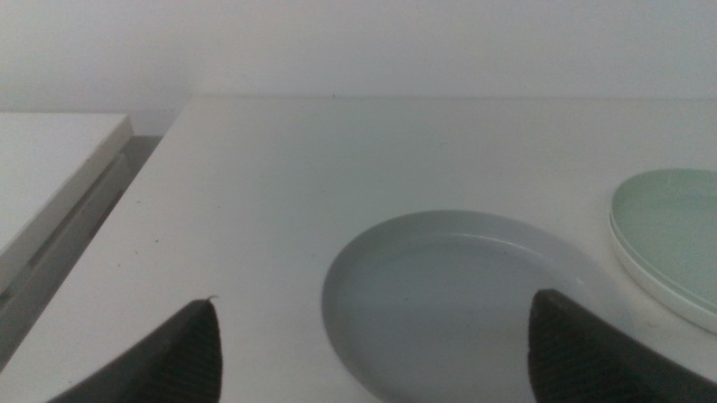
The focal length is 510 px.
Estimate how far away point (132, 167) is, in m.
0.605
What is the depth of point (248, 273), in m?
0.348
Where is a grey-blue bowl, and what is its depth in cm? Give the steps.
Position in the image: (459, 292)
Opposite edges: (322, 306), (625, 306)
Size in the image = 625 - 322 = 303 px
Actual size: about 18.2 cm
Depth = focal length * actual size / size in the image = 510 * 18.2 / 303 = 30.6 cm
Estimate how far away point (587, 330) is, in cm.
9.4
